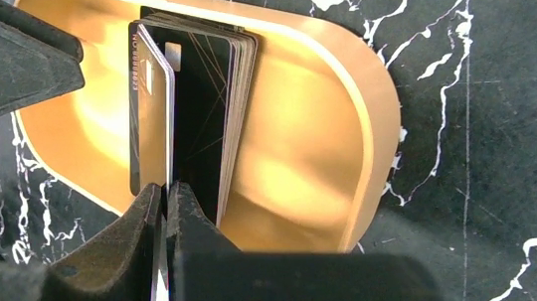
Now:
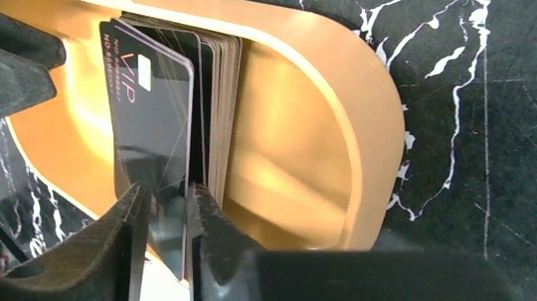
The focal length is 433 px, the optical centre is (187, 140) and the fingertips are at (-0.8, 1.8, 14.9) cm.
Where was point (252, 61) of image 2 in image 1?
[265, 61]
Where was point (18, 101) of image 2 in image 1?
[50, 89]
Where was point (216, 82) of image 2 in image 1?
[236, 77]
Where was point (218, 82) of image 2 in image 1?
[238, 77]
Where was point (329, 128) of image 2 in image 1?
[347, 119]
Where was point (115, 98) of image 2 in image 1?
[136, 95]
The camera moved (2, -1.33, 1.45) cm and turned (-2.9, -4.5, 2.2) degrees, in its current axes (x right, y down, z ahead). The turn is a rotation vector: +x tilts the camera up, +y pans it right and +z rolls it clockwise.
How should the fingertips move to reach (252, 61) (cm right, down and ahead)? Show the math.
Same point in image 1: (265, 61)
Lens distortion: small
Corrected for the turn = (265, 61) rotated by (2.9, 4.5, -2.2) degrees = (298, 33)
Parallax in x = 298 - 252 = 46 px
Pixels from centre = 298 - 187 = 111 px
Depth = (focal length × move right - pixels from centre × move ahead) / parallax = (433 × 2 - 111 × 1.45) / 46 = (866 - 160.95) / 46 = 705.05 / 46 = 15.3 cm
Right of the camera = (x - centre x) × depth / focal length = (252 - 187) × 15.3 / 433 = 2.3 cm
Down from the camera = (y - centre y) × depth / focal length = (61 - 140) × 15.3 / 433 = -2.8 cm
Offset = (right, down, depth) - fingertips = (2.3, -2.8, 15.3) - (-0.8, 1.8, 14.9) = (3.1, -4.6, 0.4) cm
Between the fingers? no
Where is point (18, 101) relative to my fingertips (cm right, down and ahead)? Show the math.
Same point in image 1: (50, 89)
Lens distortion: small
Corrected for the turn = (50, 89) rotated by (2.9, 4.5, -2.2) degrees = (84, 73)
Parallax in x = 84 - 18 = 66 px
Pixels from centre = 84 - 187 = -103 px
Depth = (focal length × move right - pixels from centre × move ahead) / parallax = (433 × 2 - (-103) × 1.45) / 66 = (866 - (-149.35)) / 66 = 1015.35 / 66 = 15.4 cm
Right of the camera = (x - centre x) × depth / focal length = (18 - 187) × 15.4 / 433 = -6.0 cm
Down from the camera = (y - centre y) × depth / focal length = (101 - 140) × 15.4 / 433 = -1.4 cm
Offset = (right, down, depth) - fingertips = (-6.0, -1.4, 15.4) - (-0.8, 1.8, 14.9) = (-5.2, -3.2, 0.5) cm
Between the fingers? no
